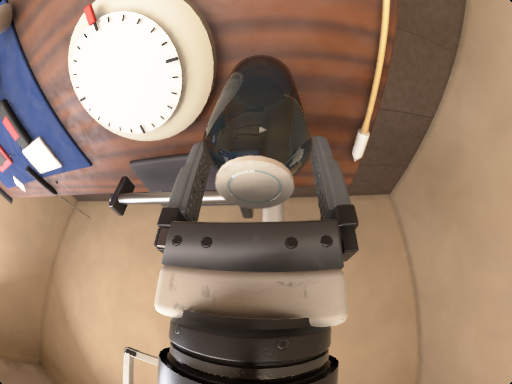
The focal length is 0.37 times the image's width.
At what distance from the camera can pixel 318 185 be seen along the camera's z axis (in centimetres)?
10.4

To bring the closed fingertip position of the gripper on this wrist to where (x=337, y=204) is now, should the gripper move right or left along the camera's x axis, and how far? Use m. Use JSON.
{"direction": "right", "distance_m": 0.036}

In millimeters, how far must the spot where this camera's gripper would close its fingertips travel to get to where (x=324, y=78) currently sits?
116

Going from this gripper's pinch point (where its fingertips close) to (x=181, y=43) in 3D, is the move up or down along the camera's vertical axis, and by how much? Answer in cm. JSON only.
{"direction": "up", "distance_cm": 9.6}

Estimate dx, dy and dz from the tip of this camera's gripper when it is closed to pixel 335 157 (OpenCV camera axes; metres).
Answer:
(0.111, -0.019, 0.128)

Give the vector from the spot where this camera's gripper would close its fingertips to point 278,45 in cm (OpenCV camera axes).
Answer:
(1.9, -10.6, 1.5)

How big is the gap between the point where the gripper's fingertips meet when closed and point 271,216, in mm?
658

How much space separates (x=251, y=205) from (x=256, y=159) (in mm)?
36

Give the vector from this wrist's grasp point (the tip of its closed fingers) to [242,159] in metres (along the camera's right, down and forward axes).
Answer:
(-0.008, 0.016, -0.045)

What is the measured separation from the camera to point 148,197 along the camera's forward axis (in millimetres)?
215

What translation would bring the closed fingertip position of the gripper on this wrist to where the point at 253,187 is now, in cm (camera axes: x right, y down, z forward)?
(-0.3, 2.8, -3.1)

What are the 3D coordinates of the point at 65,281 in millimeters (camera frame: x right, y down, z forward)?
(-2253, 1058, 1276)

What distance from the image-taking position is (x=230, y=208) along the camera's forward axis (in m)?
1.68

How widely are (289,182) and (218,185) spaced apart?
36 millimetres

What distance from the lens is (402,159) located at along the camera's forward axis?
1.19 meters

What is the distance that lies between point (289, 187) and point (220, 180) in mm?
34

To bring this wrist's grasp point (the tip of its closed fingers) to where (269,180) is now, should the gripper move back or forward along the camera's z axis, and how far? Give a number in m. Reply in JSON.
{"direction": "back", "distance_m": 0.036}

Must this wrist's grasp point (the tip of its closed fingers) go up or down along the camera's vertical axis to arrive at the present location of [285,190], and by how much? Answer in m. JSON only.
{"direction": "down", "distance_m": 0.030}

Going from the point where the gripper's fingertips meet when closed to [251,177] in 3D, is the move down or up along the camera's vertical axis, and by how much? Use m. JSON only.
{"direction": "down", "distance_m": 0.024}

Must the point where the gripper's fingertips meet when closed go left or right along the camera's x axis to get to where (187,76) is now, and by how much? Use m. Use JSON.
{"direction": "left", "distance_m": 0.065}
